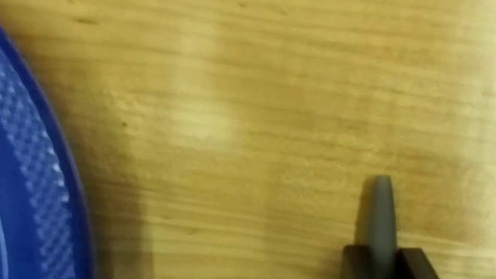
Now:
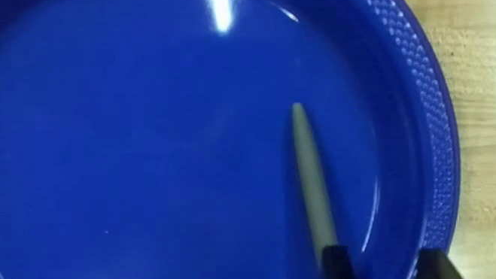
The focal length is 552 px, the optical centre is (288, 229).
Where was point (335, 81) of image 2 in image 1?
out of view
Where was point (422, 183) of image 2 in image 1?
out of view
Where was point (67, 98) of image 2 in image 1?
out of view
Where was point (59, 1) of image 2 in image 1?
out of view
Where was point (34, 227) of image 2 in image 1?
out of view
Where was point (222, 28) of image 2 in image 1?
out of view
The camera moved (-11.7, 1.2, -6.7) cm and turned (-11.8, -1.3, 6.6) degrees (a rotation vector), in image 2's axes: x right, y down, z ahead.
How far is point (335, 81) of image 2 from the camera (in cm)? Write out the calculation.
In image 1: out of view, so can't triangulate
Depth by eye ≈ 22.3 cm
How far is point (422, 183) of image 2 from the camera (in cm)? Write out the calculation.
In image 1: out of view, so can't triangulate
Depth by eye ≈ 21.9 cm
